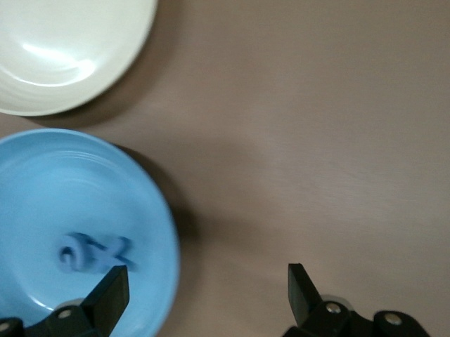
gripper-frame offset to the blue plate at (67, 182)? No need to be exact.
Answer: Left by 5 inches / up by 2 inches / forward by 3 inches.
